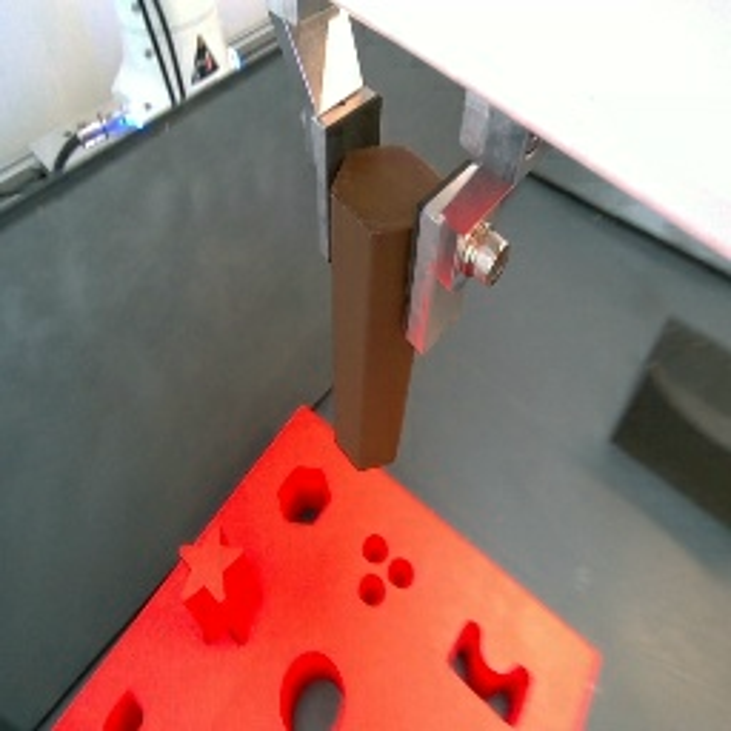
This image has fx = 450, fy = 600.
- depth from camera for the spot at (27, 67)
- 664 millimetres
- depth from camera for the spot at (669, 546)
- 337 millimetres
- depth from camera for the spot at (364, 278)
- 132 millimetres
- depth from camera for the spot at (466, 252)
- 107 millimetres
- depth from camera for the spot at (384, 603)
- 275 millimetres
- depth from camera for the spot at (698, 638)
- 306 millimetres
